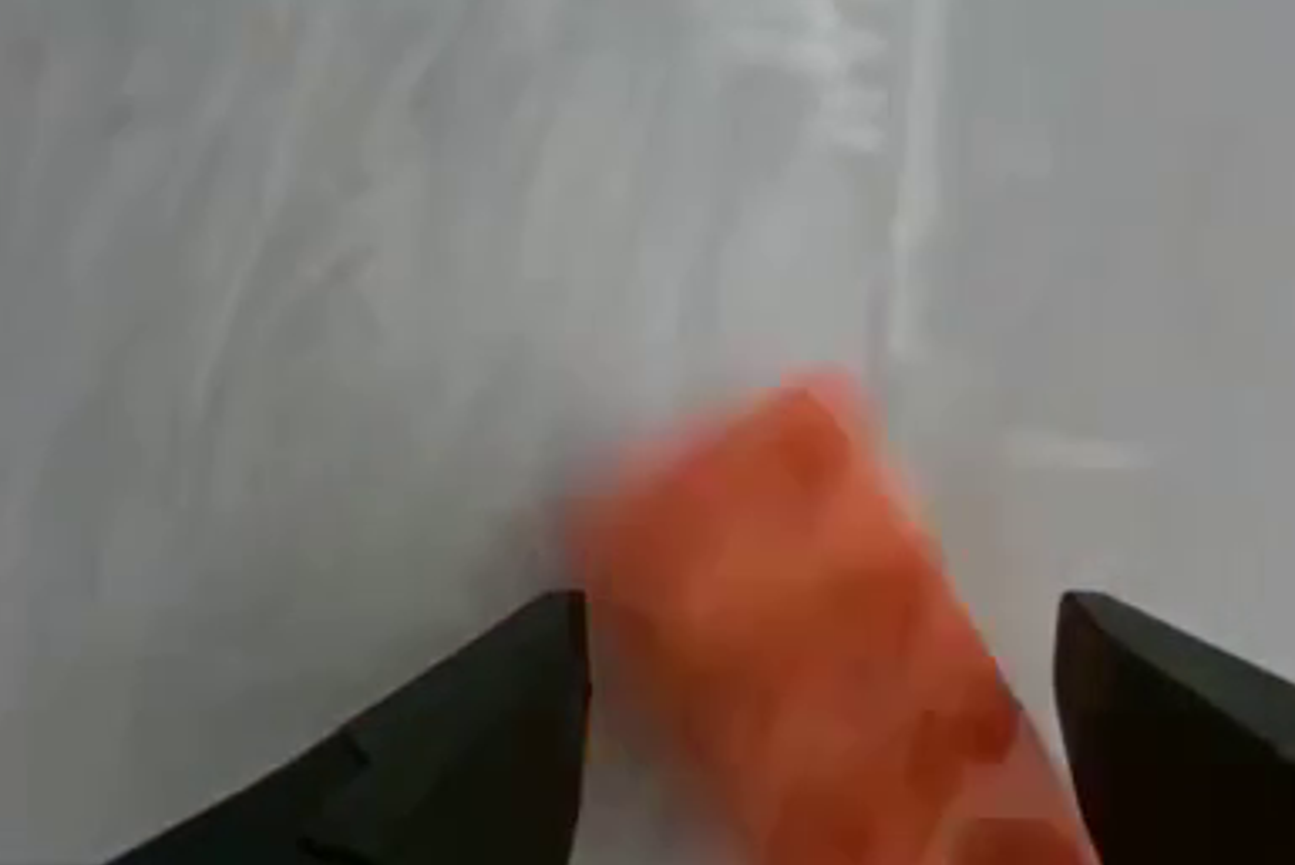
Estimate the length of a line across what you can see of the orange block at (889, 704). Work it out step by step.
Actual size ≈ 3.1 cm
Edges: (717, 797), (987, 653)
Size in pixels = sqrt((987 - 717)^2 + (797 - 653)^2) = 306 px
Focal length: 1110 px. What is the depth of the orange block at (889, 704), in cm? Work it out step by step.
Distance from the camera = focal length * actual size / size in pixels = 1110 * 3.1 / 306 = 11.2 cm
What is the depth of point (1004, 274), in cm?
14.3
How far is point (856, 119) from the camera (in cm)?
14.4
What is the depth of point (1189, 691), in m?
0.082
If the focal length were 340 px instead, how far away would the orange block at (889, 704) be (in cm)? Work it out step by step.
Distance from the camera = focal length * actual size / size in pixels = 340 * 3.1 / 306 = 3.4 cm
